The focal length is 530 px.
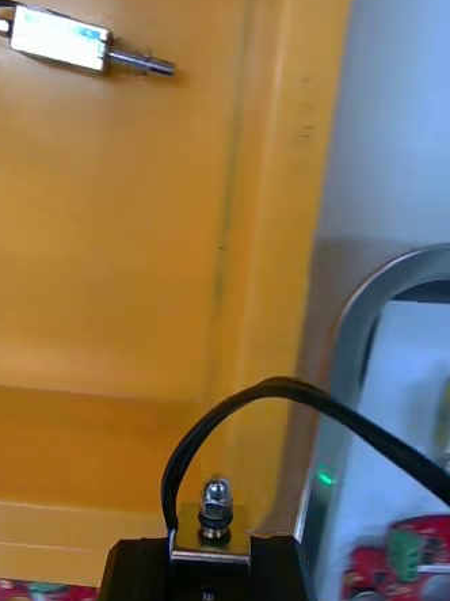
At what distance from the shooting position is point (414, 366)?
8.62 inches

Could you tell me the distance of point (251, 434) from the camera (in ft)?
0.50

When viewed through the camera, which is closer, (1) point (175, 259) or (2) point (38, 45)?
(2) point (38, 45)

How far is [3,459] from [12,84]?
130mm

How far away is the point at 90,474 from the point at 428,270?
0.431 ft

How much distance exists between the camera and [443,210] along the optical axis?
0.670 feet

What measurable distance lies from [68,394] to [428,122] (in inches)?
6.88

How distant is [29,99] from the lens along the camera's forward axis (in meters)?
0.19

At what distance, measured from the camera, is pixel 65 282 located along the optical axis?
8.14 inches

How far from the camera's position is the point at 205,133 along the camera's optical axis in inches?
7.57

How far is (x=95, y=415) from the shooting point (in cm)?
20.6

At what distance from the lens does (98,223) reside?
201 millimetres

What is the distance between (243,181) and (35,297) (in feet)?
0.31

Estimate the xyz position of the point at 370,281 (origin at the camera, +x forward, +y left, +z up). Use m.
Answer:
(0.181, -0.049, 0.006)

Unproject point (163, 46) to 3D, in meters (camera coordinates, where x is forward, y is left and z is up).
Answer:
(0.184, 0.021, 0.088)

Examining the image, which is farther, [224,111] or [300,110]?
[224,111]

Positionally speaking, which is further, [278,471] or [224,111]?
[224,111]
